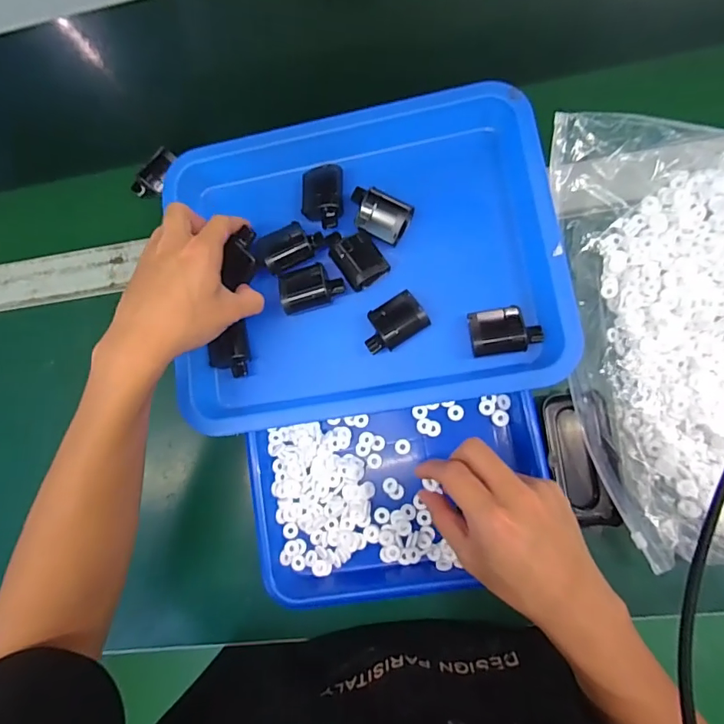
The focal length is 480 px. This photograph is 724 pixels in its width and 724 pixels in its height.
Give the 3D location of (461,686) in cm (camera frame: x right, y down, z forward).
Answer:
(6.6, 21.7, 32.0)

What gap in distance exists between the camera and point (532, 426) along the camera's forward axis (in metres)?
0.395

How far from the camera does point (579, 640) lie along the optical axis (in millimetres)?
283

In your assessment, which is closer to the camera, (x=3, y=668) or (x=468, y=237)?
(x=3, y=668)

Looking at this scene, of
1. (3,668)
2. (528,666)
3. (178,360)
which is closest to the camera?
(3,668)

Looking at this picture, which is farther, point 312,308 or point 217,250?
point 312,308

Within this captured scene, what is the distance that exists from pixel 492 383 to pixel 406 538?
0.151m

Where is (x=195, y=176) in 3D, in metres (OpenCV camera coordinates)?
(-0.153, -0.171, 0.440)

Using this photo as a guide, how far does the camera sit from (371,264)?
407 millimetres

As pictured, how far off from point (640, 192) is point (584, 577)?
1.075ft

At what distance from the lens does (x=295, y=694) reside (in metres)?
0.332

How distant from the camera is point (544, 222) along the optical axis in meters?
0.382

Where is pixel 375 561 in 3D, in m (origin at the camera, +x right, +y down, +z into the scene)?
(0.012, 0.174, 0.416)

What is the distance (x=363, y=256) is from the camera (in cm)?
40.7

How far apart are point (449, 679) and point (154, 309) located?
327 millimetres

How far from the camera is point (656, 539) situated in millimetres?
367

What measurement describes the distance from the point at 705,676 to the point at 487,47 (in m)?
1.283

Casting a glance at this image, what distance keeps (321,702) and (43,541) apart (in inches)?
8.46

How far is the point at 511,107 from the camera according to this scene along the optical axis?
15.81 inches

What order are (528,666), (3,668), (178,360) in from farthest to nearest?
(178,360) → (528,666) → (3,668)

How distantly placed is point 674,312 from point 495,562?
0.903 feet

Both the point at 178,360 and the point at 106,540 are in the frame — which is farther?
the point at 178,360

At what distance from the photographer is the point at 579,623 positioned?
0.935 ft
